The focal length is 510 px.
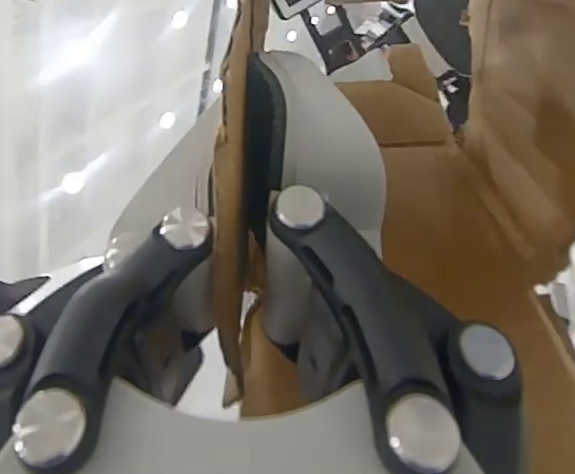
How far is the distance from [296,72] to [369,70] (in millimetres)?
223

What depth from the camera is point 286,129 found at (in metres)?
0.099

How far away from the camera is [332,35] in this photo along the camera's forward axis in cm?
37.0

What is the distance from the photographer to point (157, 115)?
5.553 meters

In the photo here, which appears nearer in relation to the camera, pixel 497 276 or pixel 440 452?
pixel 440 452

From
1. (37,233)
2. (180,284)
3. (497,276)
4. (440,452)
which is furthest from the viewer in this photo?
(37,233)

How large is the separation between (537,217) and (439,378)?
0.347ft

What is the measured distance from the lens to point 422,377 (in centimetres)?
7.3

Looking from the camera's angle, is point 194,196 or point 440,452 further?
point 194,196

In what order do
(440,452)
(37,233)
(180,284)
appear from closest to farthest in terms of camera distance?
1. (440,452)
2. (180,284)
3. (37,233)

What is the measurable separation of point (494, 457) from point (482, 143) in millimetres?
129

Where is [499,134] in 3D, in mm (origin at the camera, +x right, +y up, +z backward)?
(71, 34, -169)

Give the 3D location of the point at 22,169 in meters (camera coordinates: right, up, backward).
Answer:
(-2.289, 0.542, -4.280)

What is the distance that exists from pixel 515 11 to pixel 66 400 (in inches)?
6.00

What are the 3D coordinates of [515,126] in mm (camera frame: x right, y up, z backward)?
(73, 35, -161)

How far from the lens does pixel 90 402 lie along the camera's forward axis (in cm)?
6.8

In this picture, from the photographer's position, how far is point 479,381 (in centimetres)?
7.7

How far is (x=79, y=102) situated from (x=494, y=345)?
499.3 centimetres

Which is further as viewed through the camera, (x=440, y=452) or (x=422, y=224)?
(x=422, y=224)

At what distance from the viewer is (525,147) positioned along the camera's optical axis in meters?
0.158

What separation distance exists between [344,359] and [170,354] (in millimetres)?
29

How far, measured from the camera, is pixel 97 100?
184.36 inches

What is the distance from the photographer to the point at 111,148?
16.827 feet
